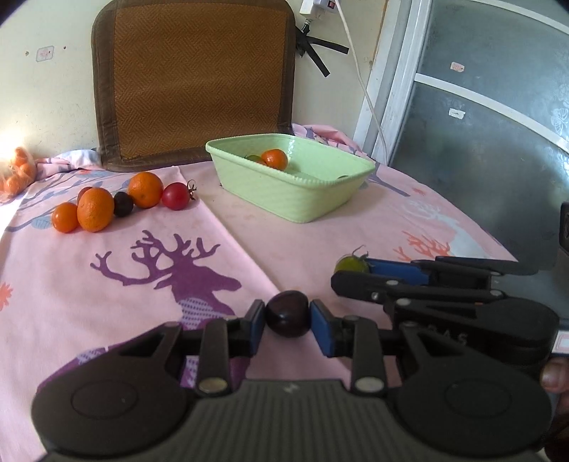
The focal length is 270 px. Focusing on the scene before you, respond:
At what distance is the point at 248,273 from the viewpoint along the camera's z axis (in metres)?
0.195

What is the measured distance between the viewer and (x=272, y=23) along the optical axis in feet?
1.215

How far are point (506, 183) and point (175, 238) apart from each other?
612 millimetres

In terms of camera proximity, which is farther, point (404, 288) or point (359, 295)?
point (359, 295)

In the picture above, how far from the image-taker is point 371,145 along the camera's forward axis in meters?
0.672

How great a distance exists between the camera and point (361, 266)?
7.31 inches

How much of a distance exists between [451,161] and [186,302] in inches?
24.30

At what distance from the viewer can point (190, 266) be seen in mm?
189

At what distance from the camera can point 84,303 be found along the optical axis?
0.135m

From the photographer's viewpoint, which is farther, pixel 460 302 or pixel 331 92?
pixel 331 92

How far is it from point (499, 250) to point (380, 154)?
41.7 cm

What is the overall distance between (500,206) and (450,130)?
0.207 meters

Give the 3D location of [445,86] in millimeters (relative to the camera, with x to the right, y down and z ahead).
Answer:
(355, -364, 456)

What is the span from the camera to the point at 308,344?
153 mm

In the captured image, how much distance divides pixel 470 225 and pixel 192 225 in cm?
43.3

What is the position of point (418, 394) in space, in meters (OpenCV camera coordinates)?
(0.031, 0.037, 0.052)

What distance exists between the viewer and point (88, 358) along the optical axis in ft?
0.352

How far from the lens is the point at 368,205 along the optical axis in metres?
0.343

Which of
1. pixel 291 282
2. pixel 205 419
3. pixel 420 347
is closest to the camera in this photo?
pixel 205 419

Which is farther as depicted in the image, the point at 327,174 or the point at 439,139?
the point at 439,139

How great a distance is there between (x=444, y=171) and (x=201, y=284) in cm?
60.1

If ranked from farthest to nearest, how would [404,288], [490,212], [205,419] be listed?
[490,212]
[404,288]
[205,419]

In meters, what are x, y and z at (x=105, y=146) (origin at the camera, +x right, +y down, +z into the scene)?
(-0.314, -0.166, 0.345)
